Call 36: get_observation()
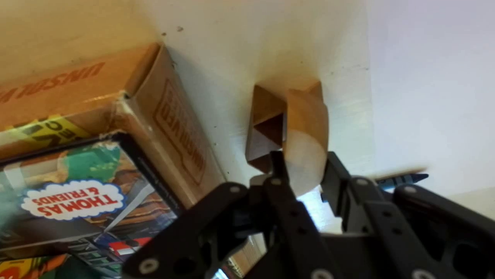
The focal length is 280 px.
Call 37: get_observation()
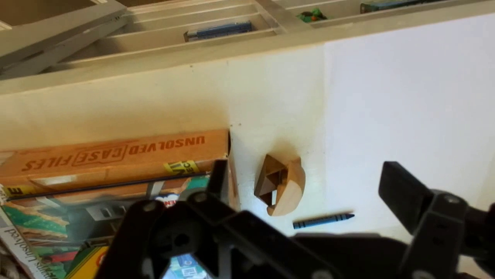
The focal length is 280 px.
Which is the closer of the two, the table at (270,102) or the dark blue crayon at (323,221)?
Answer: The table
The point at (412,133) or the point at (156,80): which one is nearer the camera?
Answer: The point at (156,80)
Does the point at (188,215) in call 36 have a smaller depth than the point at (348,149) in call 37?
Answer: Yep
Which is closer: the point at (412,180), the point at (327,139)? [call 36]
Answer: The point at (327,139)
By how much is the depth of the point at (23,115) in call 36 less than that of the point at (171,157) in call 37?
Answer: 14.3 cm
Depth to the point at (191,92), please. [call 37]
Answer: 28.6 cm
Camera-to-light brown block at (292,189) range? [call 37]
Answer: 30.6 cm
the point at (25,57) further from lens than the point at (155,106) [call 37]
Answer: Yep
